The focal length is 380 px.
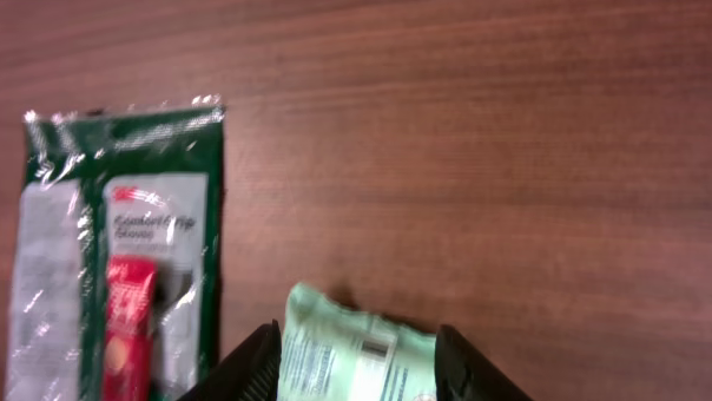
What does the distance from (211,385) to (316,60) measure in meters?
0.17

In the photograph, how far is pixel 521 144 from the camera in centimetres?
17.4

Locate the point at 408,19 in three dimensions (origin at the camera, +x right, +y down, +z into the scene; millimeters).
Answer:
(26, -91, 191)

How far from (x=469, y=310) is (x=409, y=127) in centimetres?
9.1

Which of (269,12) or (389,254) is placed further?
(269,12)

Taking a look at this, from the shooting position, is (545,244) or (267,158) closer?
(545,244)

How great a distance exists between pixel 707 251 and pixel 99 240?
0.30 meters

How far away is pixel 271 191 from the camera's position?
0.670ft

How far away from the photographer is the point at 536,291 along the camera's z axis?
0.555 ft

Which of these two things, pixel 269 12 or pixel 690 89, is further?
pixel 269 12

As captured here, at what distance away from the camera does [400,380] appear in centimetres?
14.8

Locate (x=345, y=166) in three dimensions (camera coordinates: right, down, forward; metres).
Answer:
(-0.005, -0.017, 0.195)

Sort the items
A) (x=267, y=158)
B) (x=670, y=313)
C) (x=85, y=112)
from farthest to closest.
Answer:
(x=85, y=112) → (x=267, y=158) → (x=670, y=313)

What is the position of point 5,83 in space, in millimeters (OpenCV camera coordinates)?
(-239, -80, 260)

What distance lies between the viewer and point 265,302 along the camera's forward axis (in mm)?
201

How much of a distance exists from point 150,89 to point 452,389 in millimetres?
233

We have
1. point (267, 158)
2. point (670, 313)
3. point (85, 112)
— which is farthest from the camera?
point (85, 112)

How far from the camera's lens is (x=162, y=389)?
0.651 feet

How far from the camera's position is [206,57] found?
0.22m

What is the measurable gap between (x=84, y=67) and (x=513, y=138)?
0.26 meters

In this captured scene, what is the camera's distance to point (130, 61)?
23.4cm

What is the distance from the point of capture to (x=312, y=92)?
0.662 ft

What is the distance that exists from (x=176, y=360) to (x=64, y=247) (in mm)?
99
